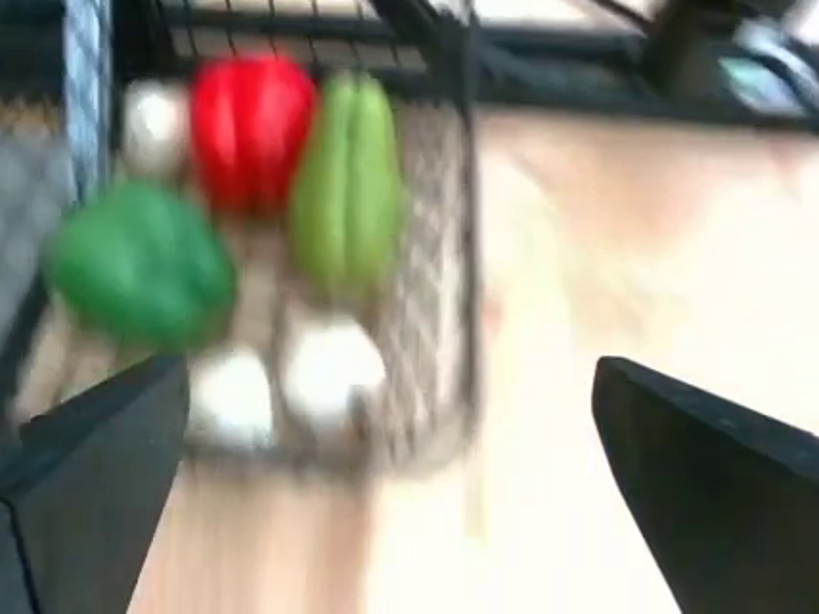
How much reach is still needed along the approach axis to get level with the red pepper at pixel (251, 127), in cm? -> The red pepper at pixel (251, 127) is 22.2 cm ahead.
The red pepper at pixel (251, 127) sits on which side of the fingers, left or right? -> Confirmed: left.
